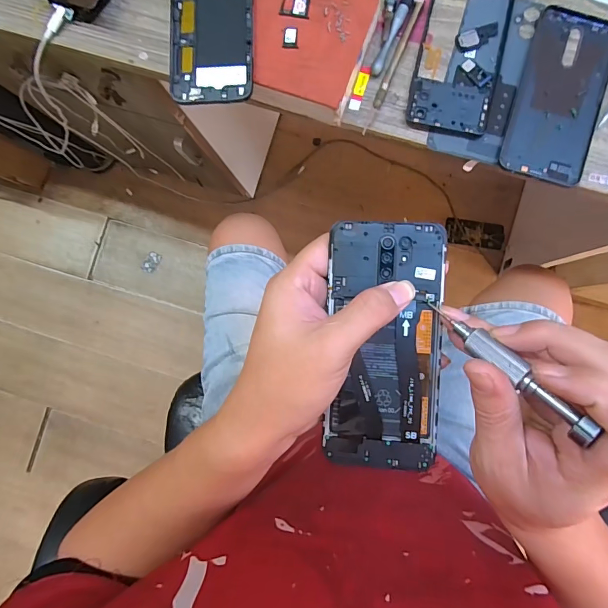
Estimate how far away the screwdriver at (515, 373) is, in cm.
21.7
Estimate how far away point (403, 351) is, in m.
0.26
